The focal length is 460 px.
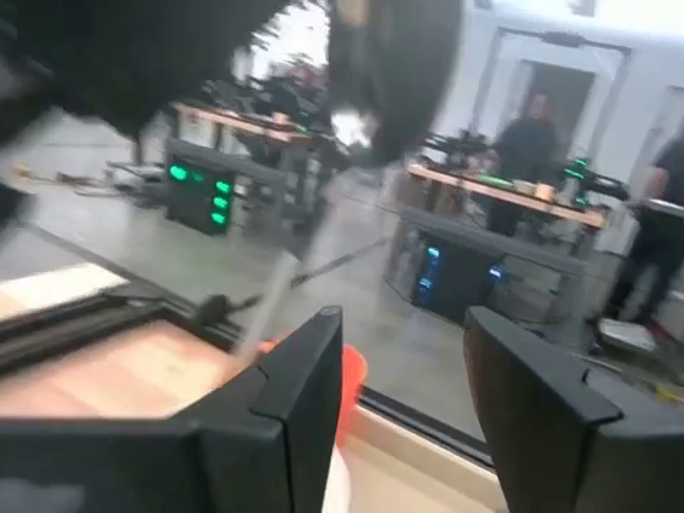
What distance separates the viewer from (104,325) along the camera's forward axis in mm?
531

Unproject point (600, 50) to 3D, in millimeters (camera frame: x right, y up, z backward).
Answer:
(1987, 1580, -3422)

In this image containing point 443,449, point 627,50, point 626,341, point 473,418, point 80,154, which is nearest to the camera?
point 443,449

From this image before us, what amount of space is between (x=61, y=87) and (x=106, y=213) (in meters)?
3.560

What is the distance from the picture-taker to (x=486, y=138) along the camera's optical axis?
3.564 m

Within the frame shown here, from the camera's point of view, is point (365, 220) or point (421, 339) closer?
point (421, 339)

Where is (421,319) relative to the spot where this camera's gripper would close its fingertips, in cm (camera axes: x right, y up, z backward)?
(48.1, -37.6, -274.3)

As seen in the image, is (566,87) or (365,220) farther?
(365,220)

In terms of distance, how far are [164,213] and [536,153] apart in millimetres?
2801

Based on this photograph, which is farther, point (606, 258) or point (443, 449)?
point (606, 258)

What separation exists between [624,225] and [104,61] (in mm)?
3999

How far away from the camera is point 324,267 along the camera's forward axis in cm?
330.2

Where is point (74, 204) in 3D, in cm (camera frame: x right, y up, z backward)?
(-190.7, 37.2, -333.0)

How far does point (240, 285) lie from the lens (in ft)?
8.962

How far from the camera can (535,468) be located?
0.225ft

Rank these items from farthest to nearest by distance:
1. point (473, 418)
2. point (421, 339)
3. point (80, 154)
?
point (80, 154), point (421, 339), point (473, 418)

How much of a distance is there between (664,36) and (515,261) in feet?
6.885

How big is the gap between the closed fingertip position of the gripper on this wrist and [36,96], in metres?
0.112

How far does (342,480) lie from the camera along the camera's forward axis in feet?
1.041

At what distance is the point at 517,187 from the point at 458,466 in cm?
283.2

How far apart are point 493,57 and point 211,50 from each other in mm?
3982

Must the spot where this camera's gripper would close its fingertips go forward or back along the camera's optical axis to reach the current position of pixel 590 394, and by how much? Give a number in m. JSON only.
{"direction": "back", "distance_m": 0.045}

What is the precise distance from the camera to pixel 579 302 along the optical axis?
3486 mm

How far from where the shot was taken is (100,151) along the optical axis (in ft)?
14.004

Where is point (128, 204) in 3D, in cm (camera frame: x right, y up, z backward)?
(-163.9, 40.2, -358.8)

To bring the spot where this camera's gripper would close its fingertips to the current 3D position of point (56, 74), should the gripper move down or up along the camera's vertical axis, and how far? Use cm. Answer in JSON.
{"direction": "up", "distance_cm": 6.4}

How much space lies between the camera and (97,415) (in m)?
0.428
